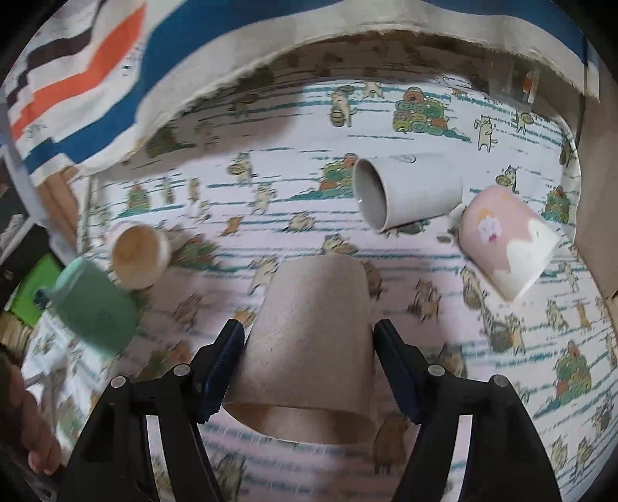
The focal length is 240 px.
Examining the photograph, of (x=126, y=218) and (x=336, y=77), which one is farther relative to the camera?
(x=126, y=218)

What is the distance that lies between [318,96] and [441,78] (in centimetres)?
20.7

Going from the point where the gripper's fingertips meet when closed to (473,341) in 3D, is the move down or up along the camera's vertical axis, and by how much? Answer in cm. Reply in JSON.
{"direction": "down", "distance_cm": 3.0}

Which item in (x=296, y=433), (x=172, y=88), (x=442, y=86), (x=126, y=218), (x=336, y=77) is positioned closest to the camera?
(x=296, y=433)

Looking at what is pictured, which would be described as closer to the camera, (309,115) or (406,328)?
(406,328)

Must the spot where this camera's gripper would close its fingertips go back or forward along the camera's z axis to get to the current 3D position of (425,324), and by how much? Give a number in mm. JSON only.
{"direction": "forward", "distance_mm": 45}

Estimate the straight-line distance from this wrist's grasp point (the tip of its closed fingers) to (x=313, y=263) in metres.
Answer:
0.035

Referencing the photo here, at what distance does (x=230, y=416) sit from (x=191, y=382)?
107 mm

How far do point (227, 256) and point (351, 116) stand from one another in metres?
0.227

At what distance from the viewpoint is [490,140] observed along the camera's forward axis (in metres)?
0.219

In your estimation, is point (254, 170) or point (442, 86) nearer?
point (442, 86)

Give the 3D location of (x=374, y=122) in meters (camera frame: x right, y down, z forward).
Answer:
(0.081, -0.172, 0.251)

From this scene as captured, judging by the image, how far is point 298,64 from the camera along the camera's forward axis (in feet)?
0.997

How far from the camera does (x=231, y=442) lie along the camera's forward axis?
12.8 centimetres

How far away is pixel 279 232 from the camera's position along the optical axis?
0.918 ft

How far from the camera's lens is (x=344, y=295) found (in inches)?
4.52

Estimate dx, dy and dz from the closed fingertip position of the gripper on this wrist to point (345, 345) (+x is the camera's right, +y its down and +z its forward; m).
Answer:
(0.014, -0.001, -0.034)

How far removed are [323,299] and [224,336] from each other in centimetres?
4.8

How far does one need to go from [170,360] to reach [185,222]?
0.225 meters

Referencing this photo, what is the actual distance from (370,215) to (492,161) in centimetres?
20.4

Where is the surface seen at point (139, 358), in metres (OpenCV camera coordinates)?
(-0.172, 0.099, 0.181)

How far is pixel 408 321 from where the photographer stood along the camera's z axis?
0.588 ft

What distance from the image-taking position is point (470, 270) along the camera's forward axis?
201mm

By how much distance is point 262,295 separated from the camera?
220 millimetres

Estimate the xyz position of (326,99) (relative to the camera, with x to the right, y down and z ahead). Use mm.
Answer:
(21, -198, 242)

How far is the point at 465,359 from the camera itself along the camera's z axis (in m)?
0.145

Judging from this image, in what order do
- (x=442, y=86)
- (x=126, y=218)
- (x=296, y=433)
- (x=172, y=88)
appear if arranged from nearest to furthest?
(x=296, y=433)
(x=172, y=88)
(x=442, y=86)
(x=126, y=218)
